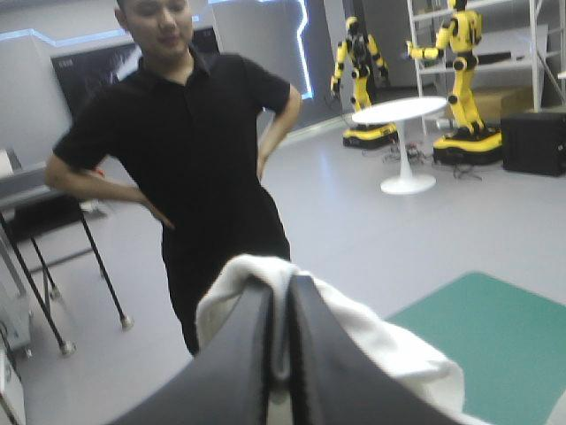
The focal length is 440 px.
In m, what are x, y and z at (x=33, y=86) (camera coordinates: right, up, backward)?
(-2.240, 0.951, -4.023)

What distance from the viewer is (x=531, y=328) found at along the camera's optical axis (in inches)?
62.90

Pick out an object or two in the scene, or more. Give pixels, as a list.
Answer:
- T-shirt (354, 332)

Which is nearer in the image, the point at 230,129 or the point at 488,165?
the point at 230,129

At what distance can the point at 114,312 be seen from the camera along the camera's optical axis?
2.595 m

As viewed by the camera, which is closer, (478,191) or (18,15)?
(478,191)

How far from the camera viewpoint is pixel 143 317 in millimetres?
2492

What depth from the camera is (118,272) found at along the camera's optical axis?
3.108 m

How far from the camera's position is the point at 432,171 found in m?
3.472

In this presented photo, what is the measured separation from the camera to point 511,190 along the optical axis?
113.53 inches

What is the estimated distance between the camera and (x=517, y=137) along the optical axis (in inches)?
121.33

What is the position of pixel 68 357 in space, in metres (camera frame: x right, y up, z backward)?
(-1.085, -0.858, -2.276)

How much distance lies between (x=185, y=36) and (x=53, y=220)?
164.5cm

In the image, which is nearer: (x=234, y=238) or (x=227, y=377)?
(x=227, y=377)

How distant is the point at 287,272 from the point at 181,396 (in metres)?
0.054

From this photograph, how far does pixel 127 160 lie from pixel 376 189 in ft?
8.654

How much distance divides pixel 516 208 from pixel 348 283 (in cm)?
119.4

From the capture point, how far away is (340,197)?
3.367m
